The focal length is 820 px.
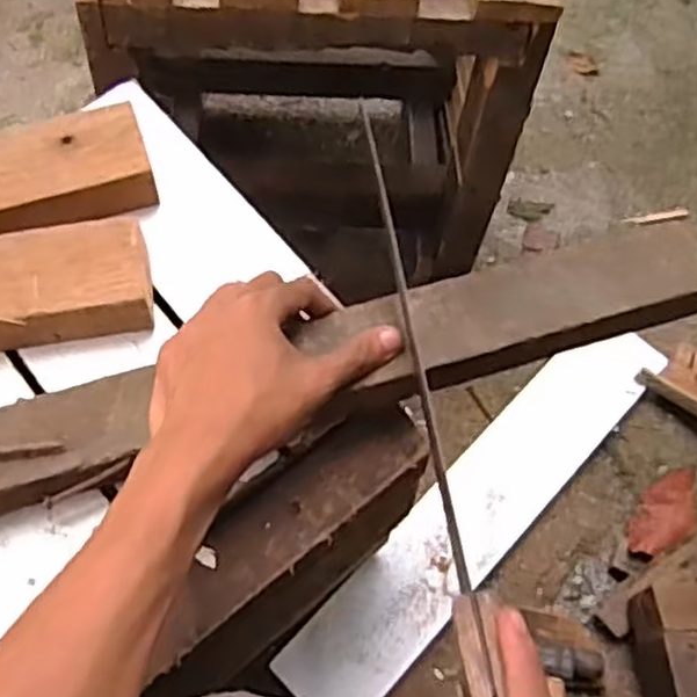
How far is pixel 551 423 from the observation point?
2.753ft

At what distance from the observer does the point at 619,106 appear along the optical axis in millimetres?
1073

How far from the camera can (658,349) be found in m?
0.883

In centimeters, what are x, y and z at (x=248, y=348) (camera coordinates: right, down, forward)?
(-4.9, 0.0, 39.5)

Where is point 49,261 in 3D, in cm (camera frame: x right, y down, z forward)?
(-17.1, -5.0, 45.6)

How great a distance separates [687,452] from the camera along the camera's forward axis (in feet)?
2.826

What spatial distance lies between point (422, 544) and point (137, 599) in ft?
1.608

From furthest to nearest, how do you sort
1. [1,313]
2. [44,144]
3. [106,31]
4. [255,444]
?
1. [106,31]
2. [44,144]
3. [1,313]
4. [255,444]

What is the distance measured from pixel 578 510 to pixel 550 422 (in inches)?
3.41

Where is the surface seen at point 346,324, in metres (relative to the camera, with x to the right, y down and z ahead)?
(-0.002, -0.014, 0.455)

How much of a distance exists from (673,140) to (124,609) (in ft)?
3.145

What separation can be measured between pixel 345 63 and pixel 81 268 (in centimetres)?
55.7

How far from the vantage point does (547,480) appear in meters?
0.810

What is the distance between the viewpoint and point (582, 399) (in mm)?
854

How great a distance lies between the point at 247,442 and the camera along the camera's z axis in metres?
0.375

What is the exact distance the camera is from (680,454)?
86.1cm

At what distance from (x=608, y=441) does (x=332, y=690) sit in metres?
0.374

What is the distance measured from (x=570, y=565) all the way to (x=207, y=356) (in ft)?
1.717

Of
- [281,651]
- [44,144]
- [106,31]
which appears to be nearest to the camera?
[44,144]

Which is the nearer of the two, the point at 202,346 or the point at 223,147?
the point at 202,346

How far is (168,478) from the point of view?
0.349 meters

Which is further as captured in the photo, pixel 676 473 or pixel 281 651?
pixel 676 473

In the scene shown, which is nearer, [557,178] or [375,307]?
[375,307]
